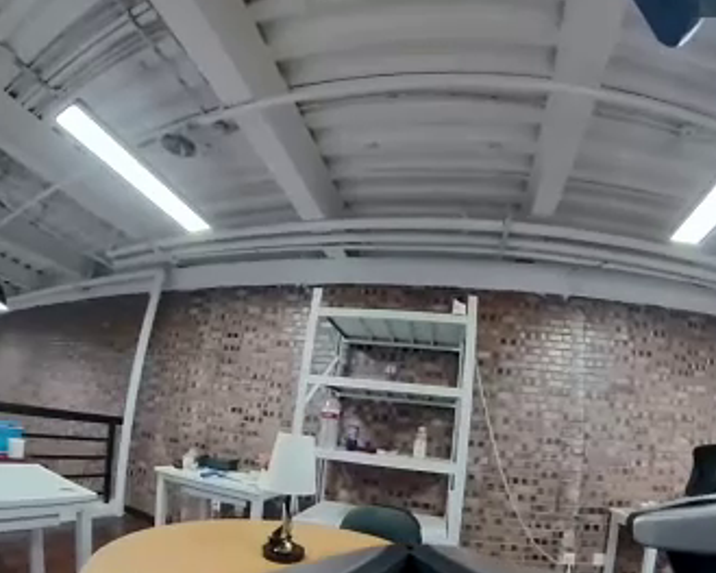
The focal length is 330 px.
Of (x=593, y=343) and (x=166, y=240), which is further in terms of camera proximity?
(x=166, y=240)

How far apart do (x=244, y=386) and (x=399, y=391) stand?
63.18 inches

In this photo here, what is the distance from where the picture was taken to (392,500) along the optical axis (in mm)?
1982

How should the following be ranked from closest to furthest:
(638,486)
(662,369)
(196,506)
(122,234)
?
(638,486) < (662,369) < (196,506) < (122,234)

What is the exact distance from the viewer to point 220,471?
6.135 feet

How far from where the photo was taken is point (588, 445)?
5.853 feet

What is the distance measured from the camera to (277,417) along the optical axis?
251.3 cm

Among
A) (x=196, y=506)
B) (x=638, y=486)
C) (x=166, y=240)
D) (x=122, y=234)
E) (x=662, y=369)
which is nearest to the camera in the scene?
(x=638, y=486)

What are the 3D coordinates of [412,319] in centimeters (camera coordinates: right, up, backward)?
(31.8, -18.5, -191.5)

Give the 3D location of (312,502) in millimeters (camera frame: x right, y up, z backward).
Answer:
(-374, -1548, -2045)

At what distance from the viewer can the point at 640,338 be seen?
6.615ft

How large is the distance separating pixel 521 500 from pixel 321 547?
1.647 meters

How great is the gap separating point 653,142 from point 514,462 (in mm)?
2315

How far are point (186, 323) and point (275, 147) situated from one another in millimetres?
2113

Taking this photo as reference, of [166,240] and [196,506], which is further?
[166,240]

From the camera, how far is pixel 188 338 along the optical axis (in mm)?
3109

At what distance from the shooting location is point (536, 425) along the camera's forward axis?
195.7 cm

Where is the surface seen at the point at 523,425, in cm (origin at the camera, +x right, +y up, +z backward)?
(117.7, -94.0, -198.4)

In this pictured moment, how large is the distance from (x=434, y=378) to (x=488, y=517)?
1.103m

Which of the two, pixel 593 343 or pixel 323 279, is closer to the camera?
pixel 593 343

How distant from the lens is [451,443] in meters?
2.063

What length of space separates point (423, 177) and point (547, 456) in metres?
2.222

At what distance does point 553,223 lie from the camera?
2.376m
